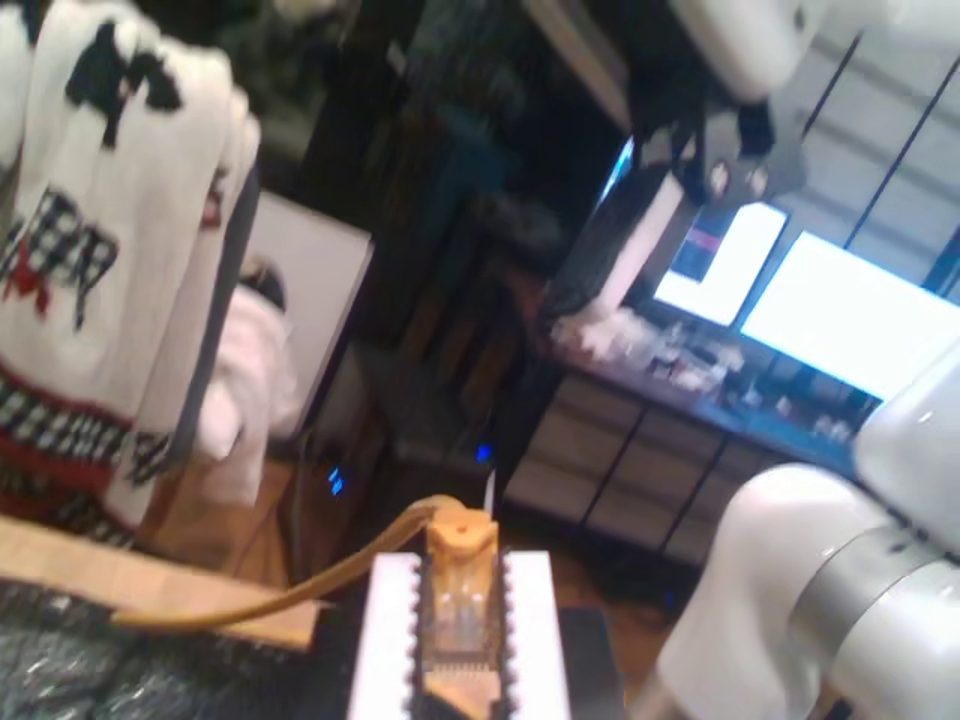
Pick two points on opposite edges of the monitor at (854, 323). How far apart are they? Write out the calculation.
Actual size ≈ 28.8 cm
Endpoints: (830, 373), (882, 270)
Size in the image = √((882 - 830)² + (373 - 270)²) = 115 px
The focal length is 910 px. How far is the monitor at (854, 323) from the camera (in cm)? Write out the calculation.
Distance from the camera = focal length · actual size / size in the image = 910 · 28.8 / 115 = 227.9 cm
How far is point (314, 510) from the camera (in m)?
2.108
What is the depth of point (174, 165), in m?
1.013
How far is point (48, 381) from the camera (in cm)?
107.9
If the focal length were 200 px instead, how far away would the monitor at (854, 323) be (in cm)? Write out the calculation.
Distance from the camera = focal length · actual size / size in the image = 200 · 28.8 / 115 = 50.1 cm
